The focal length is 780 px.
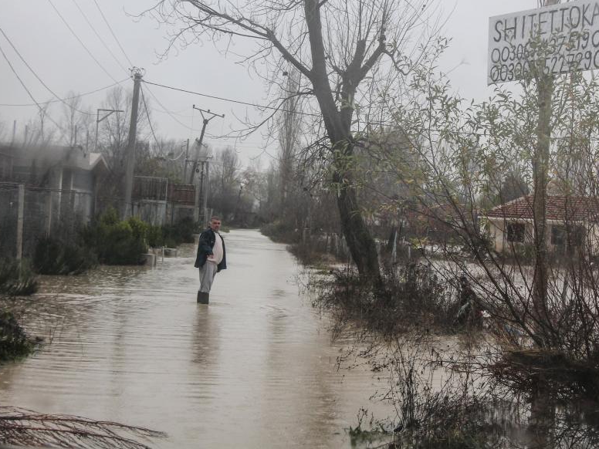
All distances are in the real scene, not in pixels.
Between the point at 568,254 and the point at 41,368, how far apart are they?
17.3 feet

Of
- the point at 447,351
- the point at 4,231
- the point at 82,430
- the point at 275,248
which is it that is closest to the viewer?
the point at 82,430

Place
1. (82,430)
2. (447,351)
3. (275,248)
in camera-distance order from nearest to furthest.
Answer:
(82,430) < (447,351) < (275,248)

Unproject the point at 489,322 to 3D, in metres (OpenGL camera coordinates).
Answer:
(1.62, -0.83, -6.63)

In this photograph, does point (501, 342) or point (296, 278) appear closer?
point (501, 342)

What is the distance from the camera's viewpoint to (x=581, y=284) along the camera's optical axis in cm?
584

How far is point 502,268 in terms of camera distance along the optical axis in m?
6.17

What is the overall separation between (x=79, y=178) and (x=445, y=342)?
21676 millimetres

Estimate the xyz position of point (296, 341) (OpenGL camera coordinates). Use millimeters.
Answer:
(-36, -1665, -11188)

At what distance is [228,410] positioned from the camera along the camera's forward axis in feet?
22.3

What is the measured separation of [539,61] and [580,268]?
64.3 inches

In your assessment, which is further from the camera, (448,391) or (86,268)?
(86,268)

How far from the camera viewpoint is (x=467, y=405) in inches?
237

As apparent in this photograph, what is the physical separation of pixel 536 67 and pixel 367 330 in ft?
20.7

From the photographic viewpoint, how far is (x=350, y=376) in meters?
8.50

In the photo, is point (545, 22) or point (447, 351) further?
point (447, 351)

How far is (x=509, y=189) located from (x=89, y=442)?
3.72 metres

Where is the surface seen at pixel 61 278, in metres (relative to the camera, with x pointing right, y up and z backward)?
(-5.48, -1.25, -18.32)

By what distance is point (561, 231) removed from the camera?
6.09 m

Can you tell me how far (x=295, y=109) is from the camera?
2189cm

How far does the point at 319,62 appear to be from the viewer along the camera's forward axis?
51.5 feet

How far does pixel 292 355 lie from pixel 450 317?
111 inches

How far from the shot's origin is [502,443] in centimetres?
582
